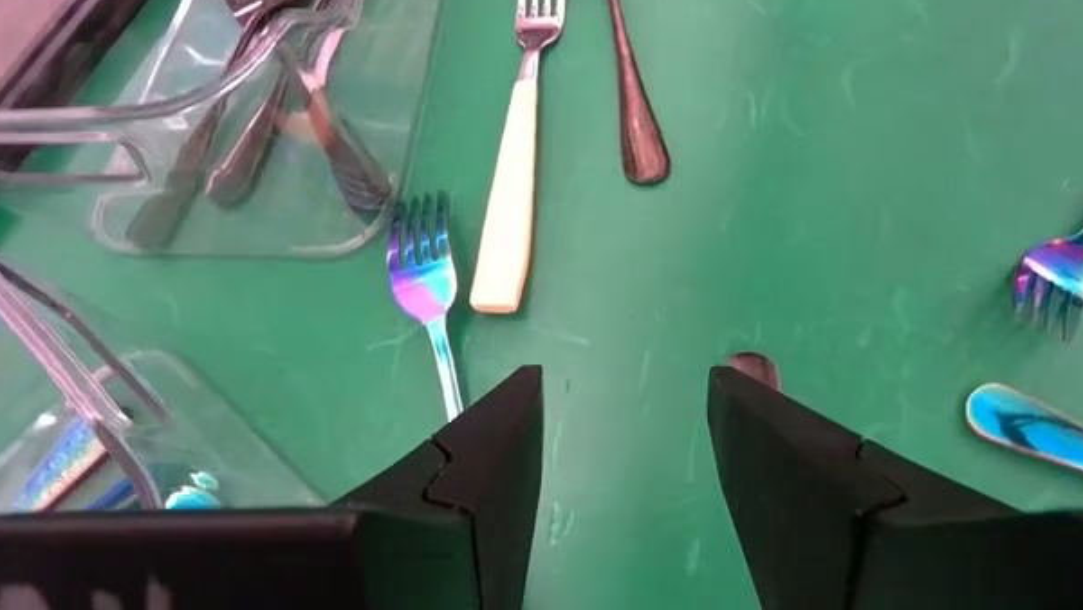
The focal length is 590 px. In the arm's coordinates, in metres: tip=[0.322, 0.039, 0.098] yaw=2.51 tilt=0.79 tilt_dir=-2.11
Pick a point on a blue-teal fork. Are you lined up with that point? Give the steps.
Blue-teal fork: at (1055, 286)
Where the gripper would land, going straight down: (631, 467)
Offset right in the picture ≈ 0.152 m
Offset up in the picture ≈ 0.058 m
Picture right, in the arm's axes = (cos(yaw), sin(yaw)) = (cos(2.51), sin(2.51)) = (-0.807, 0.590)
Picture up, in the arm's axes = (-sin(yaw), cos(yaw)) = (-0.590, -0.807)
Move = offset right * picture right + offset up * picture up = 0.152 * (-0.807, 0.590) + 0.058 * (-0.590, -0.807) = (-0.157, 0.043) m
Target = tip + move = (0.322, 0.039) + (-0.157, 0.043) = (0.165, 0.082) m
Distance to move = sqrt((-0.157)^2 + 0.043^2) = 0.163 m
Lined up (within 0.02 m)? 0.163 >= 0.02, so no
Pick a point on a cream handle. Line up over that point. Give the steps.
Cream handle: at (508, 228)
Where the gripper would land, going straight down: (631, 467)
Offset right in the picture ≈ -0.043 m
Offset up in the picture ≈ 0.089 m
Picture right, in the arm's axes = (cos(yaw), sin(yaw)) = (cos(2.51), sin(2.51)) = (-0.807, 0.590)
Picture up, in the arm's axes = (-sin(yaw), cos(yaw)) = (-0.590, -0.807)
Move = offset right * picture right + offset up * picture up = -0.043 * (-0.807, 0.590) + 0.089 * (-0.590, -0.807) = (-0.018, -0.097) m
Target = tip + move = (0.322, 0.039) + (-0.018, -0.097) = (0.304, -0.058) m
Distance to move = sqrt((-0.018)^2 + (-0.097)^2) = 0.099 m
Lined up before the move (within 0.02 m)? 0.099 >= 0.02, so no
